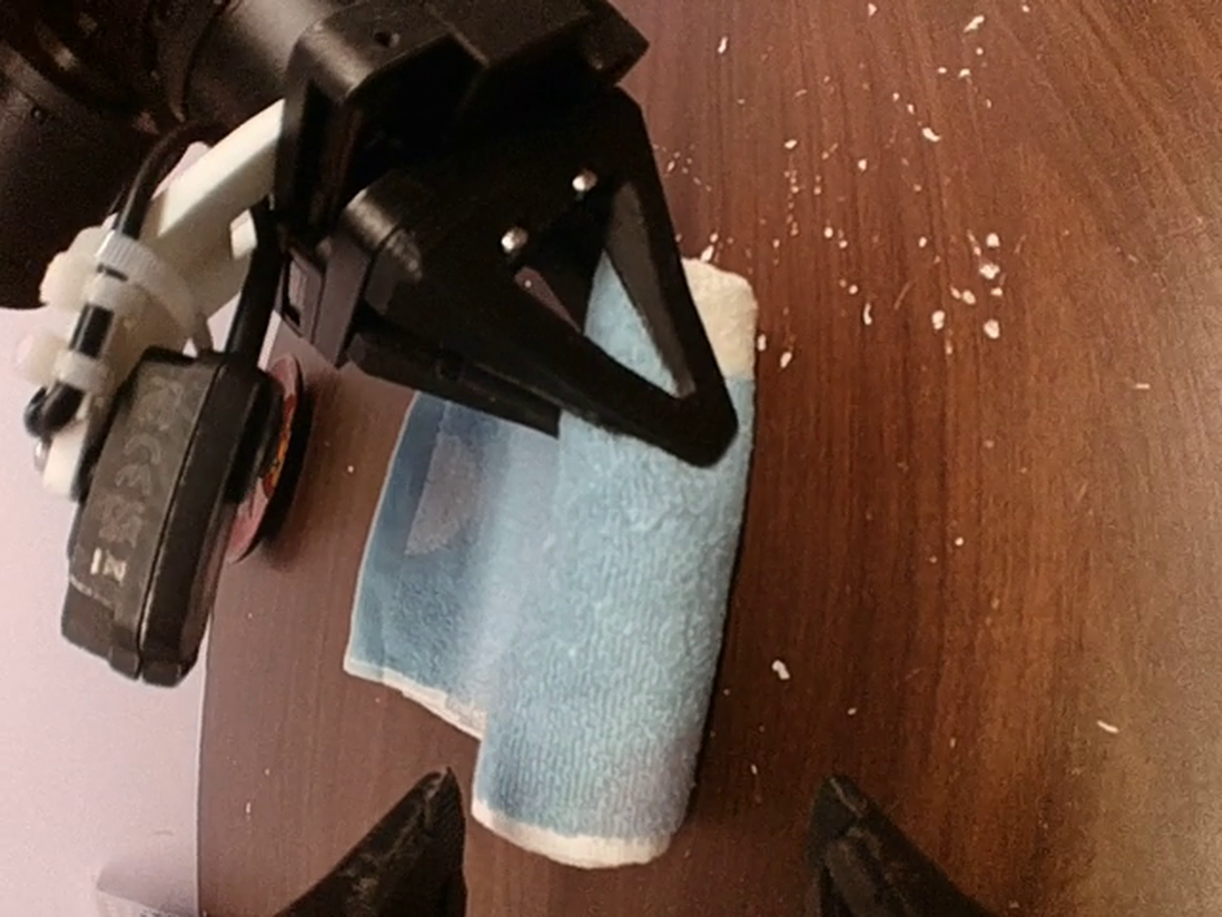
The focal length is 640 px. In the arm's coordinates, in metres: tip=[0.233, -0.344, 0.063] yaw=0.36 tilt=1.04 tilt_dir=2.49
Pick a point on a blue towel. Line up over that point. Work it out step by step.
Blue towel: pixel (545, 587)
Where the gripper would land: (787, 786)
Gap right in the picture ≈ -0.028 m
Gap up in the picture ≈ 0.042 m
Picture right, in the arm's axes = (cos(yaw), sin(yaw)) = (cos(0.36), sin(0.36)) = (0.936, 0.352)
Picture up, in the arm's axes = (-sin(yaw), cos(yaw)) = (-0.352, 0.936)
Move = gap right × picture right + gap up × picture up = -0.028 × (0.936, 0.352) + 0.042 × (-0.352, 0.936) = (-0.041, 0.029) m
Goal = tip + move = (0.233, -0.344) + (-0.041, 0.029) = (0.192, -0.315) m
Distance to move = √((-0.041)² + 0.029²) = 0.050 m
Lined up before moving (within 0.02 m)? 0.050 ≥ 0.02, so no
